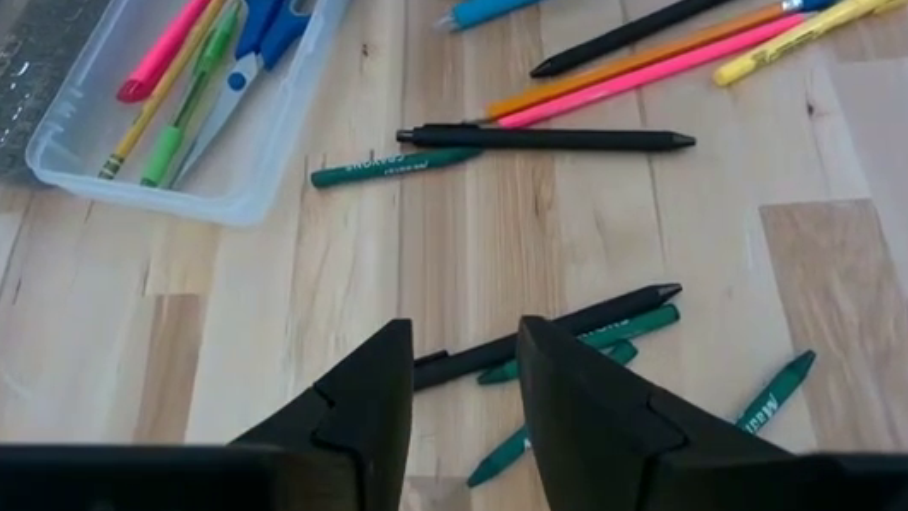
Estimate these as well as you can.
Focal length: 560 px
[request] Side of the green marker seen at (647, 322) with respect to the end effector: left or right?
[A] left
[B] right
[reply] B
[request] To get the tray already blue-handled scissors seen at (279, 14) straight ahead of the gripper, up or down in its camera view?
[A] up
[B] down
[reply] A
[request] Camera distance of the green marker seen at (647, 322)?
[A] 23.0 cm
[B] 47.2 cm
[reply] A
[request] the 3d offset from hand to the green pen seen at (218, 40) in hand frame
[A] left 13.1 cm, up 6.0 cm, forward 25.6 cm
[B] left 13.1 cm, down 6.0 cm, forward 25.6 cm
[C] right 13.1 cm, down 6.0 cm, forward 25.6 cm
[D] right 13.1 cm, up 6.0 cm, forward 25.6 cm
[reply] A
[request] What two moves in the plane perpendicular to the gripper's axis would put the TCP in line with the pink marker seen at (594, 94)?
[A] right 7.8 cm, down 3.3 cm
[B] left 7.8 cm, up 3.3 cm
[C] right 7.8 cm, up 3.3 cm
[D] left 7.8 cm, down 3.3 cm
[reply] C
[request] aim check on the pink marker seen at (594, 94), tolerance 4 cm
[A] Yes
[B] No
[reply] B
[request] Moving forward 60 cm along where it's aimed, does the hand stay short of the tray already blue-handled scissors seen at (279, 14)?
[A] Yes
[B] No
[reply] B
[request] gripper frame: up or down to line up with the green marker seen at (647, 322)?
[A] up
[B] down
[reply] B
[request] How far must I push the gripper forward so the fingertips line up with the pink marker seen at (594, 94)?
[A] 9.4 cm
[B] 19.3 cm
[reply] B
